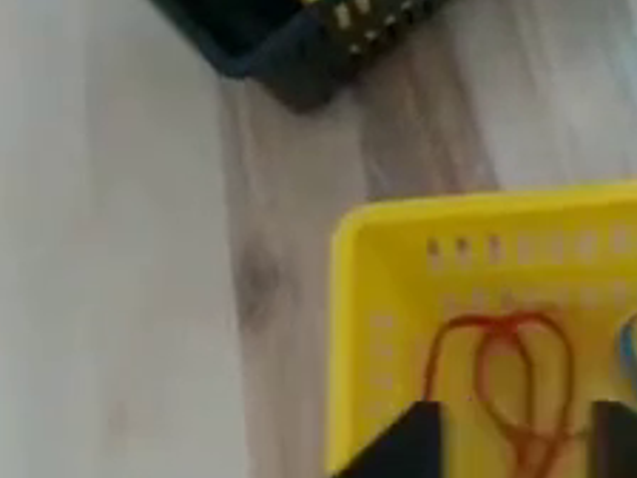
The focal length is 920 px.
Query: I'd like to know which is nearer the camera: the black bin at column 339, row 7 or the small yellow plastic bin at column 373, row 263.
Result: the small yellow plastic bin
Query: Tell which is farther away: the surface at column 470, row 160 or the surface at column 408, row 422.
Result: the surface at column 470, row 160
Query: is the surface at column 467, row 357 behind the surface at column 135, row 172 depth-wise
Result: no
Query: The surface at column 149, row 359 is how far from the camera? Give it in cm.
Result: 27.3 centimetres
